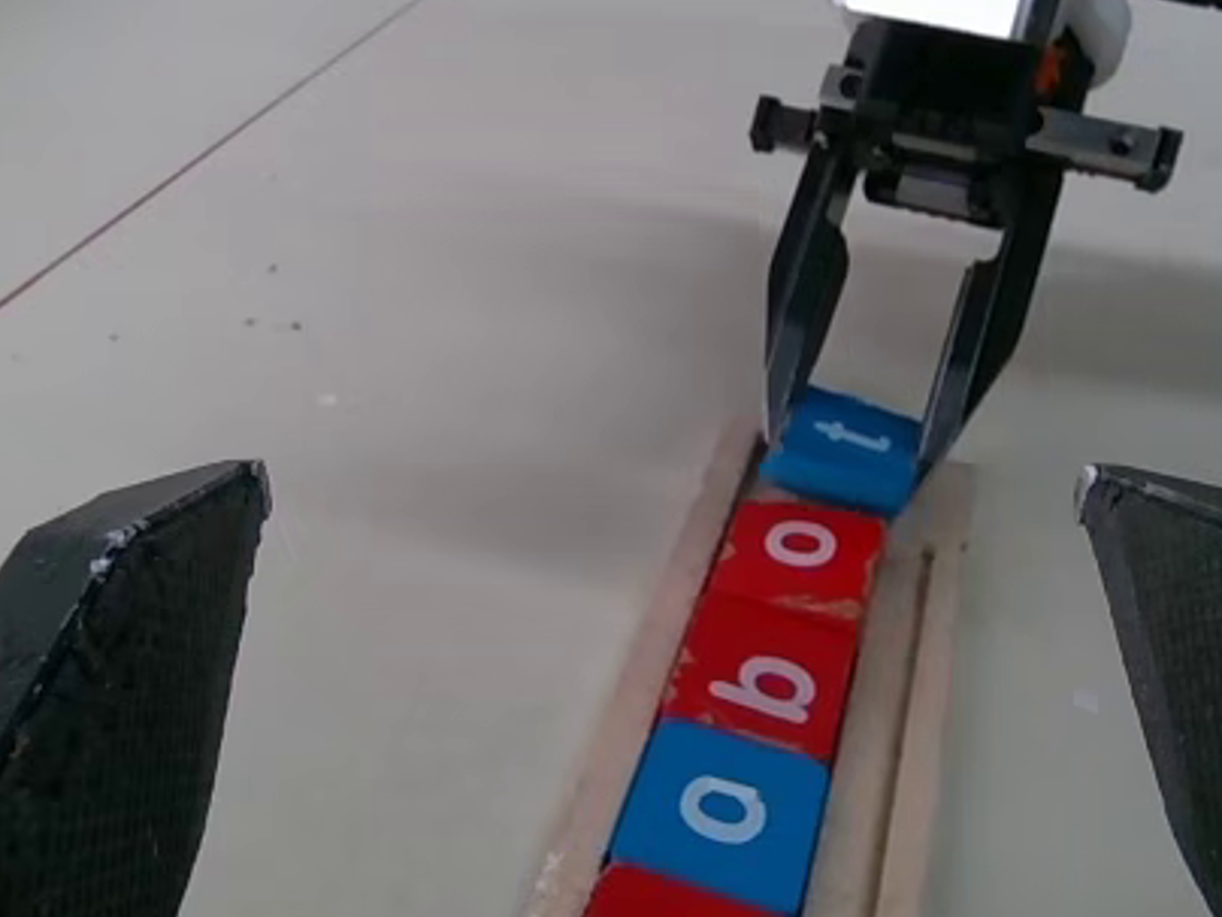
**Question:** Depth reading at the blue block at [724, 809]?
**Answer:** 20.1 cm

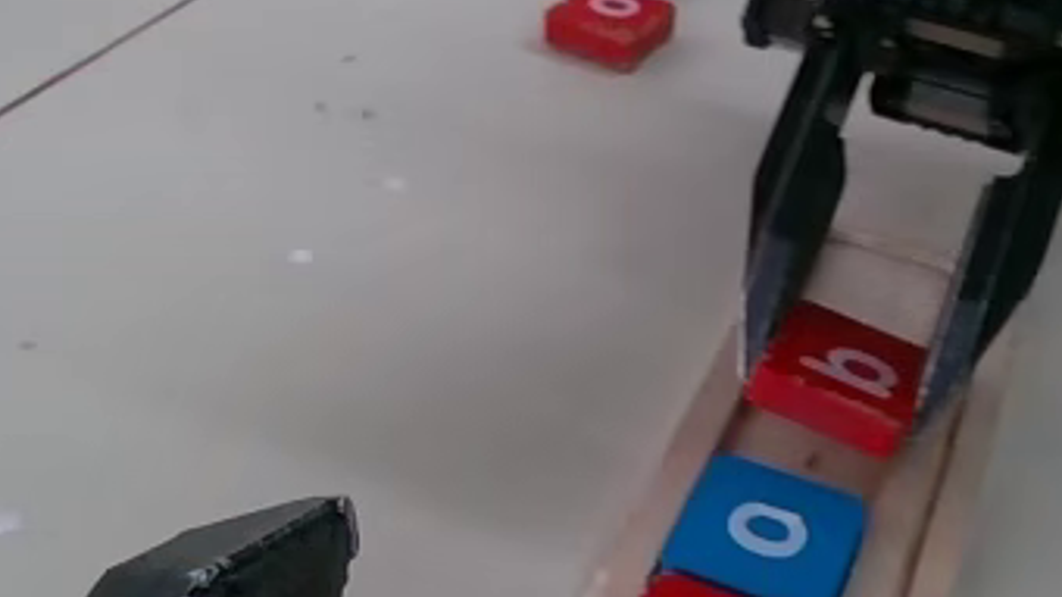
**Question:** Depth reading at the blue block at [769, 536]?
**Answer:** 22.1 cm

